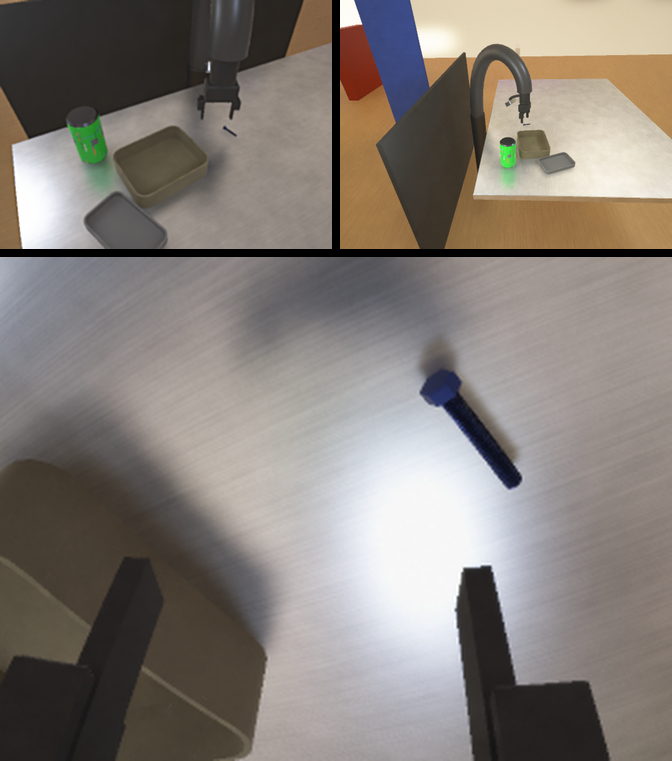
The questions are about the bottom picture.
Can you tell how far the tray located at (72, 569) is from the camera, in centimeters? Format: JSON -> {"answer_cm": 15.4}
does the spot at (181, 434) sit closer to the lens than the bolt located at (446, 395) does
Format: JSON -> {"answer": false}
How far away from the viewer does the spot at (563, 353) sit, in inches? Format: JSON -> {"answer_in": 5.0}
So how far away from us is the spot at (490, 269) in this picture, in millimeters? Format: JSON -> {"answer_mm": 116}
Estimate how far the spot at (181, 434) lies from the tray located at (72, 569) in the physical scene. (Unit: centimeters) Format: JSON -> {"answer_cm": 5.5}
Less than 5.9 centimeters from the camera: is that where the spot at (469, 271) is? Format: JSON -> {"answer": false}
